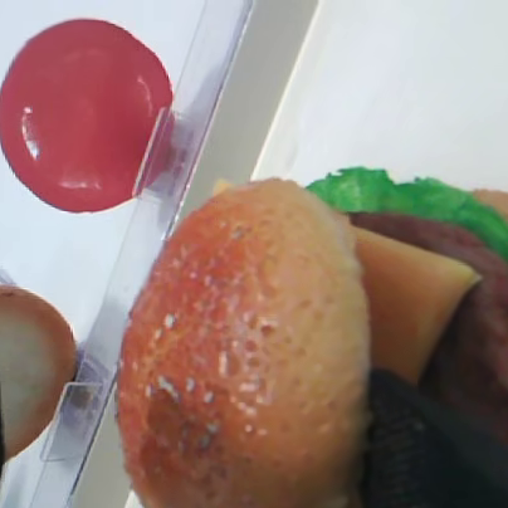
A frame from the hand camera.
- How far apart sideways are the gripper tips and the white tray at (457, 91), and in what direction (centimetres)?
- 8.8 cm to the right
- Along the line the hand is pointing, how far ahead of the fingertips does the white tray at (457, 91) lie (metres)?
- 0.097 m
